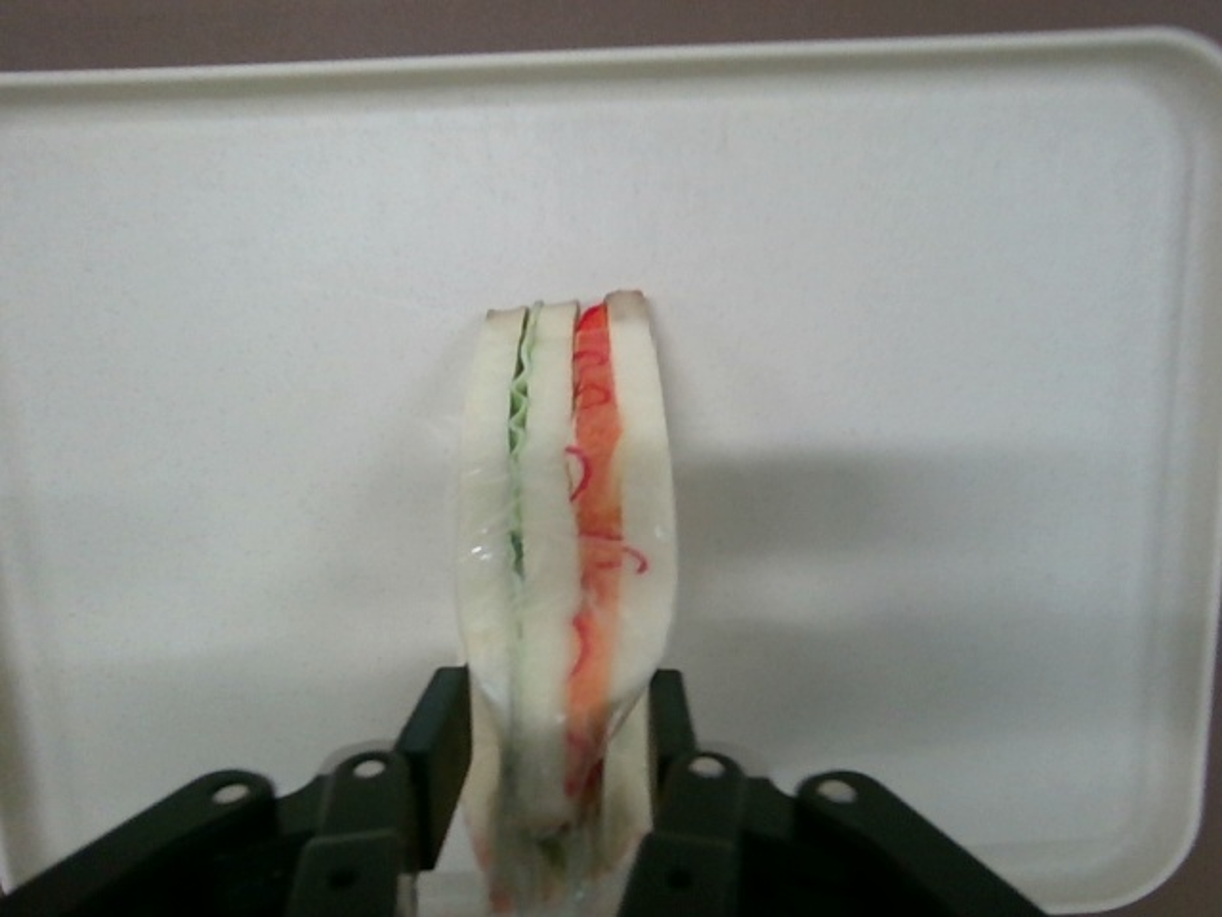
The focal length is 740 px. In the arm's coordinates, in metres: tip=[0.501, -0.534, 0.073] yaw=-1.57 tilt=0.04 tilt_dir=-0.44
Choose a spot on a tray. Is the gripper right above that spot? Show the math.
Tray: pixel (955, 285)
Where the gripper would land: (561, 705)
Error right in the picture ≈ 0.113 m
Error up in the picture ≈ 0.097 m
Picture right, in the arm's axes = (cos(yaw), sin(yaw)) = (cos(-1.57), sin(-1.57)) = (0.001, -1.000)
Picture up, in the arm's axes = (-sin(yaw), cos(yaw)) = (1.000, 0.001)
Move = error right · picture right + error up · picture up = 0.113 · (0.001, -1.000) + 0.097 · (1.000, 0.001) = (0.097, -0.113) m
Target = tip + move = (0.501, -0.534) + (0.097, -0.113) = (0.598, -0.647) m
Distance to move = √(0.097² + (-0.113)²) = 0.149 m
Lined up (within 0.02 m)? 0.149 ≥ 0.02, so no
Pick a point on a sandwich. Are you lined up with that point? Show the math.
Sandwich: pixel (568, 553)
Where the gripper would land: (561, 705)
Error right in the picture ≈ 0.002 m
Error up in the picture ≈ 0.036 m
Picture right, in the arm's axes = (cos(yaw), sin(yaw)) = (cos(-1.57), sin(-1.57)) = (0.001, -1.000)
Picture up, in the arm's axes = (-sin(yaw), cos(yaw)) = (1.000, 0.001)
Move = error right · picture right + error up · picture up = 0.002 · (0.001, -1.000) + 0.036 · (1.000, 0.001) = (0.036, -0.002) m
Target = tip + move = (0.501, -0.534) + (0.036, -0.002) = (0.537, -0.536) m
Distance to move = √(0.036² + (-0.002)²) = 0.036 m
Lined up (within 0.02 m)? 0.036 ≥ 0.02, so no
